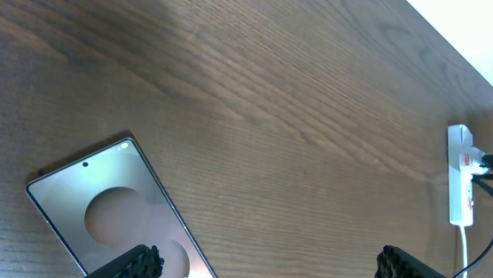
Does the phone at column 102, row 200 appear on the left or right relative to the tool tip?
left
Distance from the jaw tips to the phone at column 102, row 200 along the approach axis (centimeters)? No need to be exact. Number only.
11
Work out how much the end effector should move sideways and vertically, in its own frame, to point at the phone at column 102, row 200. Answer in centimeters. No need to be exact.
left by 13, down by 5
